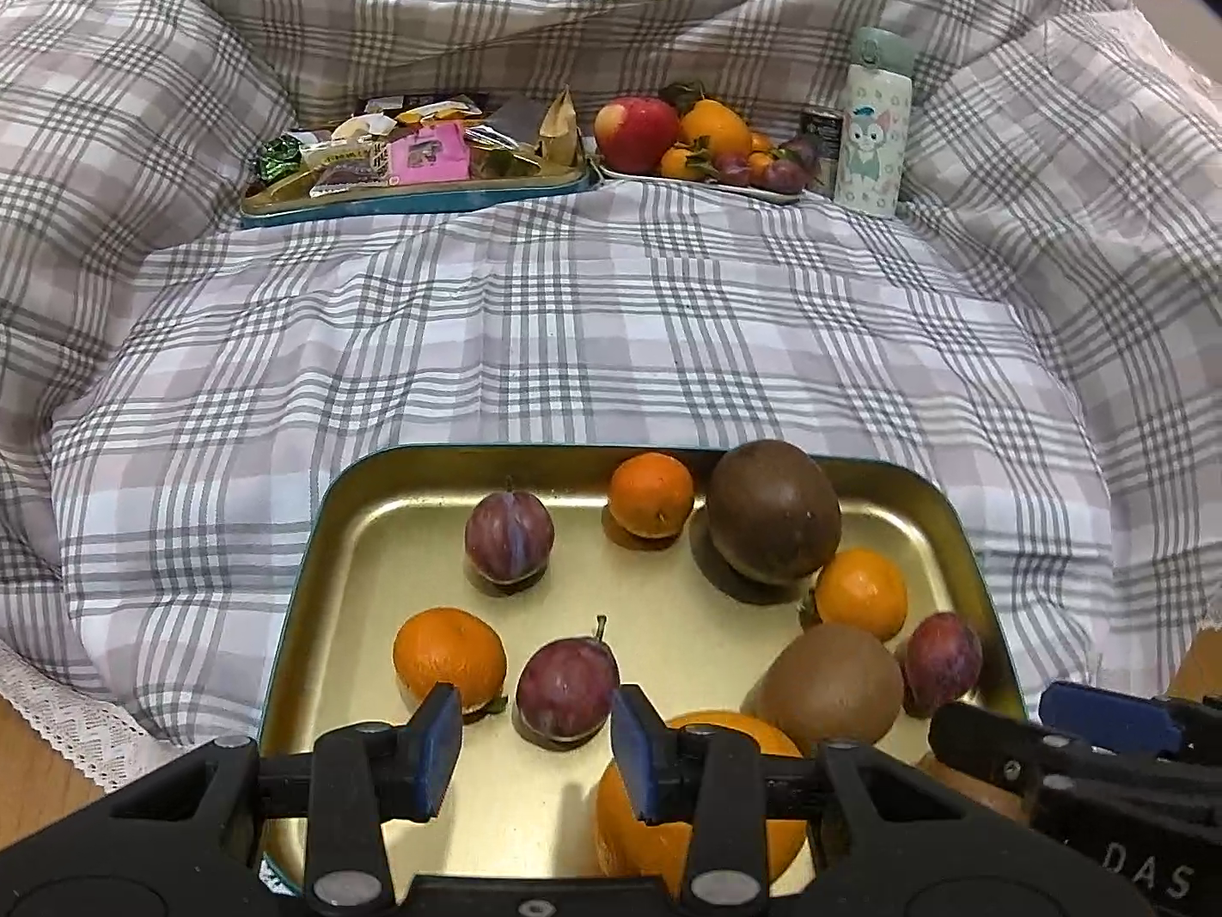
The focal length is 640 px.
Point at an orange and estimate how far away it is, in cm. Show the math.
Location: (441, 643)
Edges: (394, 644), (505, 672)
Apparent size = √((505 - 394)² + (672 - 644)²) = 114 px
True size ≈ 4.4 cm
Depth = focal length × true size / apparent size = 640 × 4.4 / 114 = 24.7 cm
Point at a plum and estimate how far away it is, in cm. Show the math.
Location: (565, 686)
Edges: (516, 718), (617, 666)
Apparent size = √((617 - 516)² + (718 - 666)²) = 114 px
True size ≈ 4.2 cm
Depth = focal length × true size / apparent size = 640 × 4.2 / 114 = 23.6 cm
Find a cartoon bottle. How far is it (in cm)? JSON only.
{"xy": [880, 73], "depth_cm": 39.2}
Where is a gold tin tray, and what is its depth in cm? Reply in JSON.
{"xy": [384, 558], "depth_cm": 29.9}
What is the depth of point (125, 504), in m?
0.304
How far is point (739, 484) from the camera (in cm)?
26.4
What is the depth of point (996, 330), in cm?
37.7
